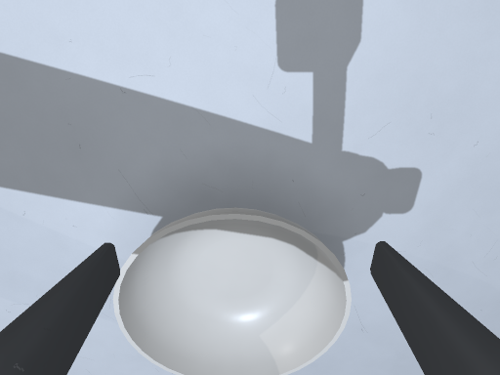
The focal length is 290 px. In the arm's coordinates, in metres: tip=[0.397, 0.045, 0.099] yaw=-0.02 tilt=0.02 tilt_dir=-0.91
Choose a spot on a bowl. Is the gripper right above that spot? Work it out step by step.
Bowl: at (231, 295)
Where the gripper would land: (245, 215)
Offset right in the picture: about -0.010 m
Offset up in the picture: about -0.093 m
Picture right, in the arm's axes = (cos(yaw), sin(yaw)) = (cos(-0.02), sin(-0.02)) = (1.000, -0.020)
Picture up, in the arm's axes = (-sin(yaw), cos(yaw)) = (0.020, 1.000)
Move = offset right * picture right + offset up * picture up = -0.010 * (1.000, -0.020) + (-0.093) * (0.020, 1.000) = (-0.012, -0.093) m
New position = tip + move = (0.397, 0.045) + (-0.012, -0.093) = (0.385, -0.048) m
Length of the move = sqrt((-0.012)^2 + (-0.093)^2) = 0.094 m
Lined up (within 0.02 m)? 0.094 >= 0.02, so no
